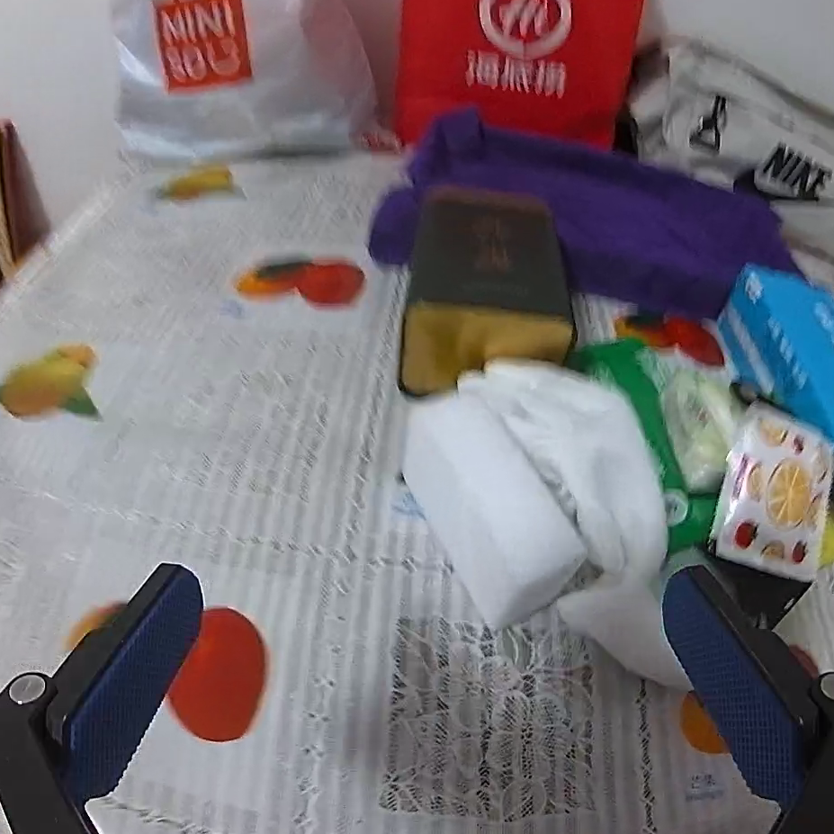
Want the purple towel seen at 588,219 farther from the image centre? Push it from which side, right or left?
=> left
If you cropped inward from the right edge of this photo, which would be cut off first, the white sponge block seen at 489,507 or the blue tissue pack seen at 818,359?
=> the blue tissue pack
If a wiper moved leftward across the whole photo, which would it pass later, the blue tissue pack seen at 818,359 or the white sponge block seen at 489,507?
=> the white sponge block
